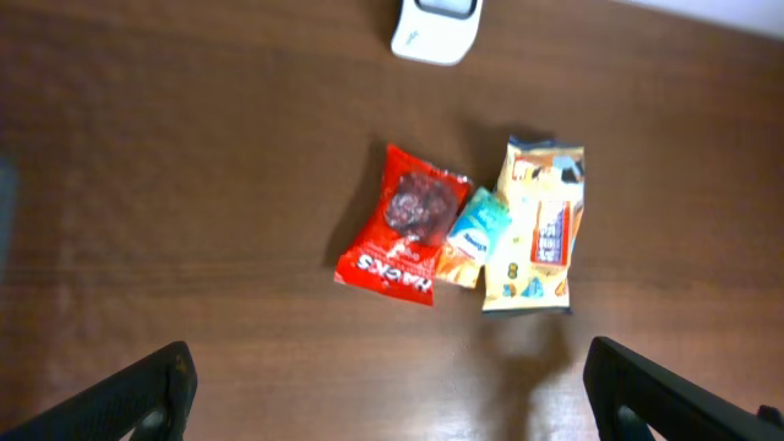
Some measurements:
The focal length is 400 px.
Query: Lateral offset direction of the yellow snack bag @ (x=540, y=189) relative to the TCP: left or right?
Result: Right
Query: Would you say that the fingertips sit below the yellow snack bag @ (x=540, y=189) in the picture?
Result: Yes
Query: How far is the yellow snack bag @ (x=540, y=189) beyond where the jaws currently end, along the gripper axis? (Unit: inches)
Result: 14.7 in
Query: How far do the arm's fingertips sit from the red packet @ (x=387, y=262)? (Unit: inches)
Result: 13.6 in
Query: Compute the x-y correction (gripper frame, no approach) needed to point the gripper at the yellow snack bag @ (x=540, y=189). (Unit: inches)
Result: 6.9 in right, 4.0 in down
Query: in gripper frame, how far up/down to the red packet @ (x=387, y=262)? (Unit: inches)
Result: 6.4 in down
